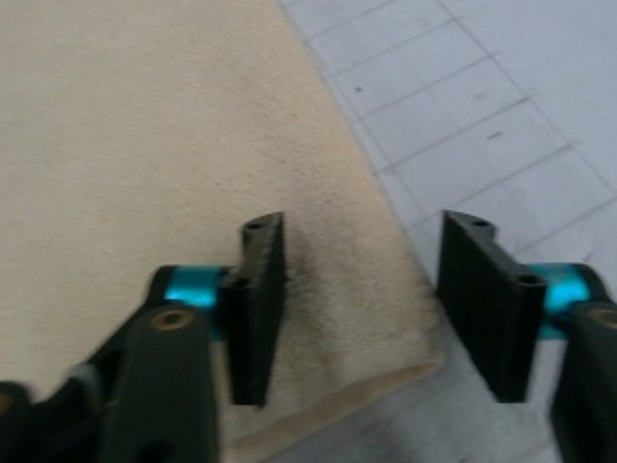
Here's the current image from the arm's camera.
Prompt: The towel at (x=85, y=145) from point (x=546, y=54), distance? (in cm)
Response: about 14.6cm

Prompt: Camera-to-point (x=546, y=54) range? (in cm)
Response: about 12.8cm

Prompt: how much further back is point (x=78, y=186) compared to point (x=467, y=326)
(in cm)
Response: about 4.2cm

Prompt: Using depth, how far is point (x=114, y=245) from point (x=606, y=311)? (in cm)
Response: about 11.2cm

